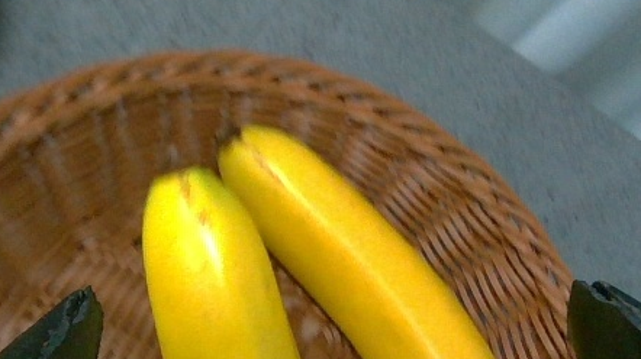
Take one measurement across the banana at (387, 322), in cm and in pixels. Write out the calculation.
Physical span ~ 4.2 cm
Endpoints: (355, 343), (446, 285)
Span in pixels = sqrt((446 - 355)**2 + (343 - 285)**2) = 108 px
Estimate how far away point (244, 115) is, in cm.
22.8
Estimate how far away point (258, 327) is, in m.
0.161
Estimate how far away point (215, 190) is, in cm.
17.9
